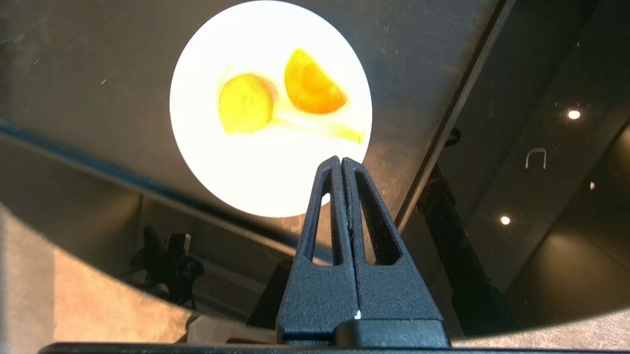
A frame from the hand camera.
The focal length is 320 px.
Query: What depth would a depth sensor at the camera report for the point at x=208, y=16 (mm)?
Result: 221 mm
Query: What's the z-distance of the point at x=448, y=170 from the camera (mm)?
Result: 224 mm
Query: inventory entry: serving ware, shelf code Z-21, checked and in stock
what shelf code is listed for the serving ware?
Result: Z-21
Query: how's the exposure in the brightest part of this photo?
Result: overexposed, washed out
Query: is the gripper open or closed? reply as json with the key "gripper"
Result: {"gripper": "closed"}
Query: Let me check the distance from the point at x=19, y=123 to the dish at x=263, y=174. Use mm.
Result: 248 mm
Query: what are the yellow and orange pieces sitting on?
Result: a round white plate
